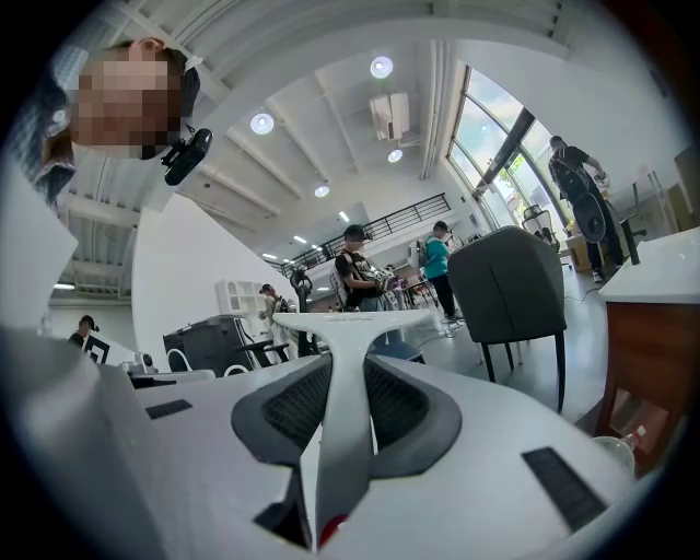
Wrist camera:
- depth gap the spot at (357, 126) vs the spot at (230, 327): 2.7 metres.
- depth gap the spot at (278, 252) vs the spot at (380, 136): 3.1 metres.
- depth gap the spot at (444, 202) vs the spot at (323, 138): 0.9 metres.
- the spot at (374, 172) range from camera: 5.9 metres.
